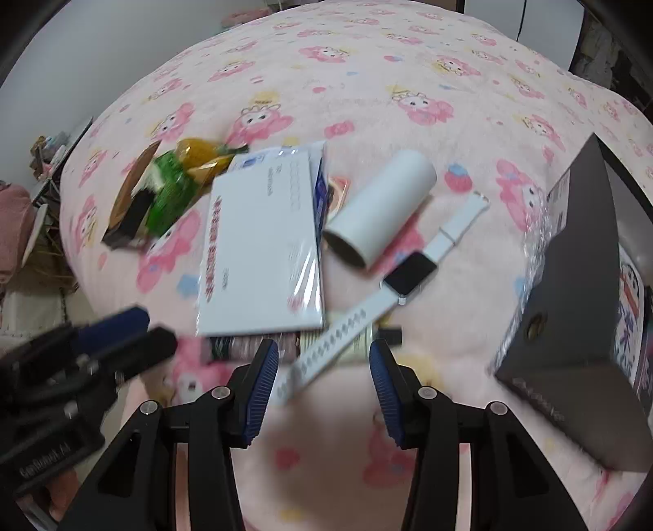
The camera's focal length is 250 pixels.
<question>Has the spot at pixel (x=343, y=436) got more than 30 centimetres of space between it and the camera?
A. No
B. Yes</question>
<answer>A. No</answer>
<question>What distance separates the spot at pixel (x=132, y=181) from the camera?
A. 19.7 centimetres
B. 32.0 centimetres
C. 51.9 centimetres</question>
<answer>A. 19.7 centimetres</answer>
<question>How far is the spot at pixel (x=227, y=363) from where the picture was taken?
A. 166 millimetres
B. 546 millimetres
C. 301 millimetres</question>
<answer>A. 166 millimetres</answer>
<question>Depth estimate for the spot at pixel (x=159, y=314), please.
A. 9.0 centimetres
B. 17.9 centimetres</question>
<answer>B. 17.9 centimetres</answer>
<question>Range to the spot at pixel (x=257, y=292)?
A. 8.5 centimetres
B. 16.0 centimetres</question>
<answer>B. 16.0 centimetres</answer>
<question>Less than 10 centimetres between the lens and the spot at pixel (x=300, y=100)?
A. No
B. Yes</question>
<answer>A. No</answer>
